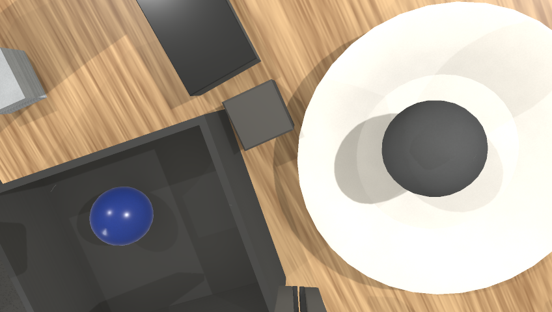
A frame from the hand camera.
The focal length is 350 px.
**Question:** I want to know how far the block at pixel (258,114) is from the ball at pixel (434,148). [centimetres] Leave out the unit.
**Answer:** 9.9

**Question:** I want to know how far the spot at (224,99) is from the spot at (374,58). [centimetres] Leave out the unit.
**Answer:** 10.2

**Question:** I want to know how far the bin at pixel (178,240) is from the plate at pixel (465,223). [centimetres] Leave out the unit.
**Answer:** 20.6

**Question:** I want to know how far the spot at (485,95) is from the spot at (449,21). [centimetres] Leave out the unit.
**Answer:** 5.5

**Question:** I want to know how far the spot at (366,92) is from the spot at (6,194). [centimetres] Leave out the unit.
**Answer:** 24.2

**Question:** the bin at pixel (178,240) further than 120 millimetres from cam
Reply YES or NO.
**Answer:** YES

